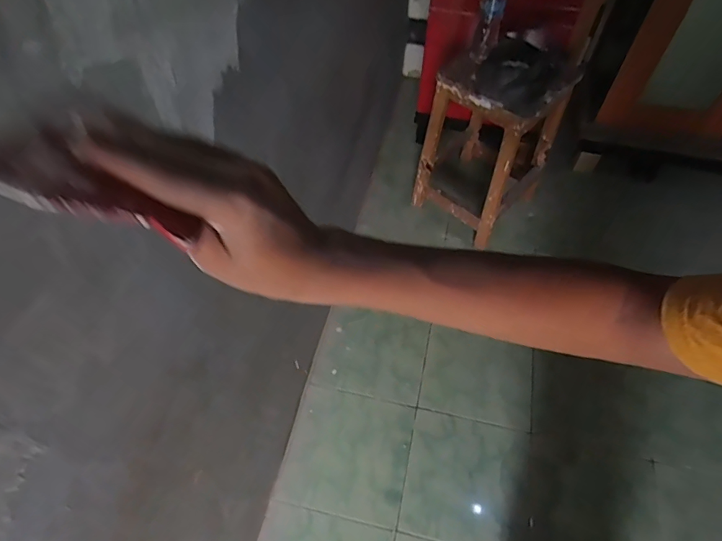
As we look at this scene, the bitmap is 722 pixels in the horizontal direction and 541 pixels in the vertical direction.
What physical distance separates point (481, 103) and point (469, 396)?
2.483ft

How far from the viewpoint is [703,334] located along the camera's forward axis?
28.0cm

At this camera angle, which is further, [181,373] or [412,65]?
[412,65]

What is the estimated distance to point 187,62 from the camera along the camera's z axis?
452 mm

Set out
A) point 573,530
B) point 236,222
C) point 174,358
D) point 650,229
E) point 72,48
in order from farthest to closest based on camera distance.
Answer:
point 650,229 > point 573,530 > point 174,358 > point 72,48 > point 236,222

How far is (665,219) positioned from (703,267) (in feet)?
0.754

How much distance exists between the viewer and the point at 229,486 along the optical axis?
840 mm

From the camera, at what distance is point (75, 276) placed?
37.1 cm

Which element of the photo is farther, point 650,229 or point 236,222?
point 650,229

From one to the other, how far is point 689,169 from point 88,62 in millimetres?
1716

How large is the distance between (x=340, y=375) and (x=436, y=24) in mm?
1115

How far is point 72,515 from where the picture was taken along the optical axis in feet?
1.378

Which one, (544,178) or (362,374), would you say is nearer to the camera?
(362,374)

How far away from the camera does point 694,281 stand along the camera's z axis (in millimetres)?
1577

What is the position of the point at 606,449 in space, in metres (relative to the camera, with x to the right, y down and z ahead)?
(0.617, 0.450, 1.187)

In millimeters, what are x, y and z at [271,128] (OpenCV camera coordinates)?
(-199, -316, 1048)

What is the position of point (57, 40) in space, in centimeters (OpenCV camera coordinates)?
(-19.9, -15.1, 30.9)

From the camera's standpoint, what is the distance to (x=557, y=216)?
1.581m

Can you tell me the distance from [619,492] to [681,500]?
137 mm

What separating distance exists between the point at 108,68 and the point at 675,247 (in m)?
1.834

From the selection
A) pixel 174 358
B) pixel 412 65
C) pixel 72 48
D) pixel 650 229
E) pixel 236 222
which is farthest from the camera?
pixel 412 65

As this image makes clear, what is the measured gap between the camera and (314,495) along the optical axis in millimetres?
1121

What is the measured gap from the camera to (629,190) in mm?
1589
